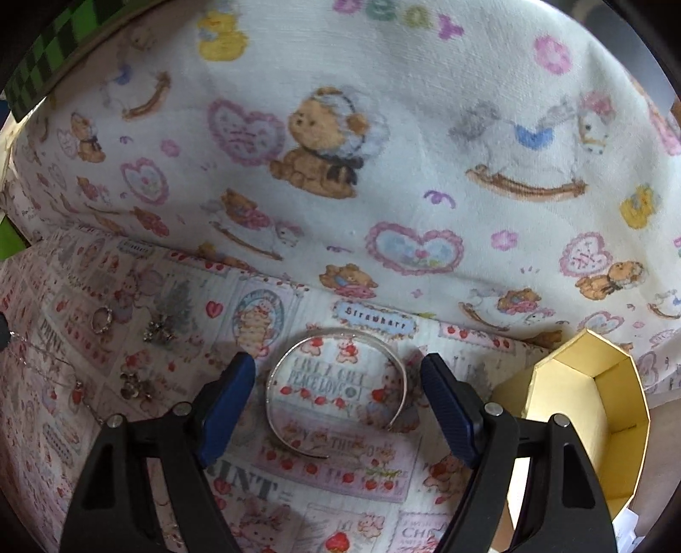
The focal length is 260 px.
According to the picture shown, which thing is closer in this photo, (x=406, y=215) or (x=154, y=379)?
(x=406, y=215)

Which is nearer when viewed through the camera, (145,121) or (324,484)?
(145,121)

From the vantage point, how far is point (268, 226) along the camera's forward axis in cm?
10.5

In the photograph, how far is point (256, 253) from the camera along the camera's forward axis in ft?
0.416

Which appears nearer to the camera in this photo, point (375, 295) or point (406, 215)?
point (406, 215)

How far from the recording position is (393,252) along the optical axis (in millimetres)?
97

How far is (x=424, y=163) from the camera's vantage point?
0.204 ft

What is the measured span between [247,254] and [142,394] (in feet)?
0.325

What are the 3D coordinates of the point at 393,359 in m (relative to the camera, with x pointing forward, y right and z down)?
(0.122, 0.027, 0.035)

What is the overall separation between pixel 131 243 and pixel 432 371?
0.689 feet

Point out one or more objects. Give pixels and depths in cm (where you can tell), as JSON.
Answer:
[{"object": "printed cloth", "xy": [341, 489], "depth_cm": 8.9}, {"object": "yellow box", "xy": [596, 417]}, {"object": "silver bangle", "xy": [336, 383]}]

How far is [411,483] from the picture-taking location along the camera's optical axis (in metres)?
0.091

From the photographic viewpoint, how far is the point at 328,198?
8.2 centimetres

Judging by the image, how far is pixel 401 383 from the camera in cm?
11.6

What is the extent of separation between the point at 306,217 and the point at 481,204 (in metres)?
0.061

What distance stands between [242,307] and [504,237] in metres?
0.124

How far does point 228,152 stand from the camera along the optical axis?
74mm

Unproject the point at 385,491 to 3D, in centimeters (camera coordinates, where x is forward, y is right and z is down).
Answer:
(9.0, 2.1, 9.2)
